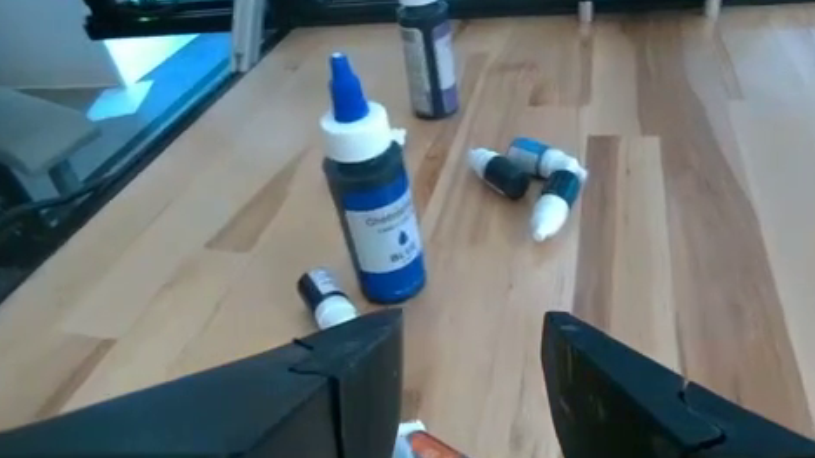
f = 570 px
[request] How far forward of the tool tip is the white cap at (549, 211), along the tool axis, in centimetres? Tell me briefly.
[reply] Around 18 centimetres forward.
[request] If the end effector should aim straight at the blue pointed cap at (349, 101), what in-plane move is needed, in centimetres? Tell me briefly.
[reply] The offset is 4 centimetres left and 3 centimetres up.
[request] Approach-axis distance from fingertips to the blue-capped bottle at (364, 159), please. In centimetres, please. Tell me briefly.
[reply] I'd say 12 centimetres.
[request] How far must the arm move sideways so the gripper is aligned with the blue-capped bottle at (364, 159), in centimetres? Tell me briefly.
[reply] From here, 3 centimetres left.
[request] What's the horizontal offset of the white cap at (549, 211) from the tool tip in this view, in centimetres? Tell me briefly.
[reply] 5 centimetres right.
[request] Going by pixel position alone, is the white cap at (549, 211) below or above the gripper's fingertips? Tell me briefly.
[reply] The white cap at (549, 211) appears above the gripper's fingertips in the image.
